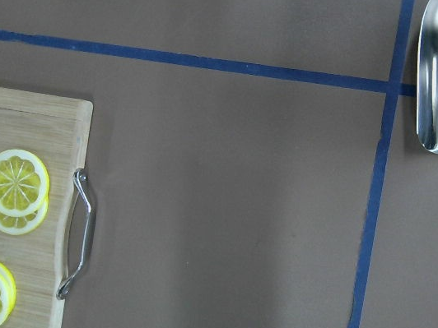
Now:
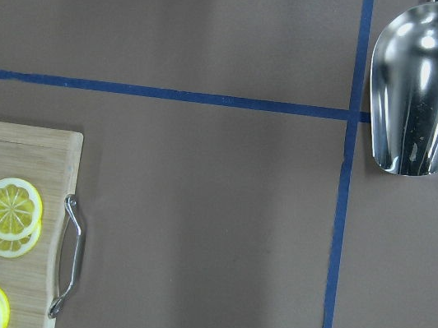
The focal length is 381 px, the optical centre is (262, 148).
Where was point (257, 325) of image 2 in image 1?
[280, 312]
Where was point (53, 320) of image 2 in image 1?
[62, 301]
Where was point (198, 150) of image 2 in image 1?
[218, 123]
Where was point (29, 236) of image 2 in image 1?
[35, 212]
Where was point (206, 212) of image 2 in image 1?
[226, 191]
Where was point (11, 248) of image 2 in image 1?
[16, 225]
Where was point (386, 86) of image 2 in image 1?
[435, 56]
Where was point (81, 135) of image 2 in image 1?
[90, 103]
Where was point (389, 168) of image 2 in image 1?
[432, 148]
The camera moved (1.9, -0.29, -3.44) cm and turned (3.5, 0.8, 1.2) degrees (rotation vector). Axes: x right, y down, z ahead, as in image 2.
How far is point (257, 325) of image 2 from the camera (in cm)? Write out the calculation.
Match in image 1: (280, 312)
Lens distortion: small
Without the rotation = (280, 312) rotated by (-3.5, -0.8, -1.2) degrees = (279, 340)
Disparity in x = 279 - 257 = 22 px
Pixels from centre = 279 - 262 = 17 px
Depth = (focal length * move right - pixels from centre * move ahead) / disparity = (381 * 1.9 - 17 * (-3.44)) / 22 = (723.9 - (-58.48)) / 22 = 782.38 / 22 = 35.6 cm
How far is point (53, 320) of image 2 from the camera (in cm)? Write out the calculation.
Match in image 1: (62, 301)
Lens distortion: small
Without the rotation = (62, 301) rotated by (-3.5, -0.8, -1.2) degrees = (53, 334)
Disparity in y = 334 - 320 = 14 px
Pixels from centre = 334 - 148 = 186 px
Depth = (focal length * move down - pixels from centre * move ahead) / disparity = (381 * (-0.29) - 186 * (-3.44)) / 14 = (-110.49 - (-639.84)) / 14 = 529.35 / 14 = 37.8 cm
